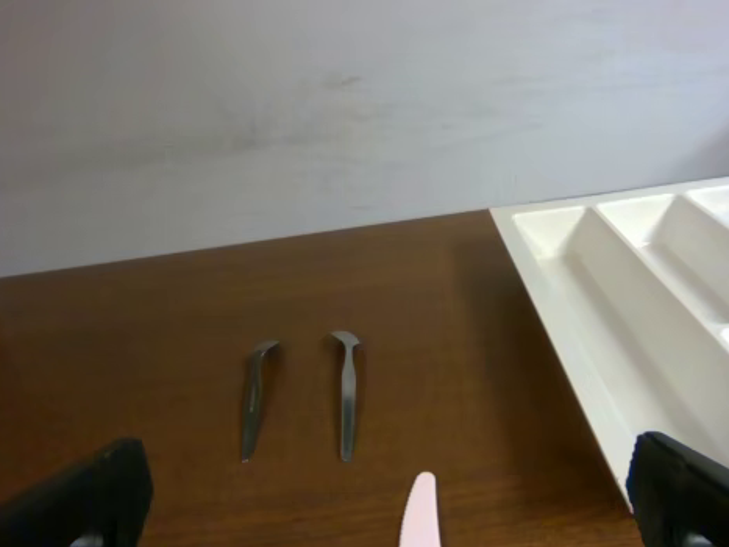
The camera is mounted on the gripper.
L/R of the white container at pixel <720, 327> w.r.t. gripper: Right.
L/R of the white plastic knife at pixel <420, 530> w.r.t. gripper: Right.
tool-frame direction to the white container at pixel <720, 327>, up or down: Down.
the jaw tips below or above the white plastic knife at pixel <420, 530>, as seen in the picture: Above.
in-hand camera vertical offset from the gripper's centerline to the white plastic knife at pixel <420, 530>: 16 centimeters down.
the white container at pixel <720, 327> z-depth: 31 centimeters.
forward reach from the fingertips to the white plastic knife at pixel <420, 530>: 11 centimeters.
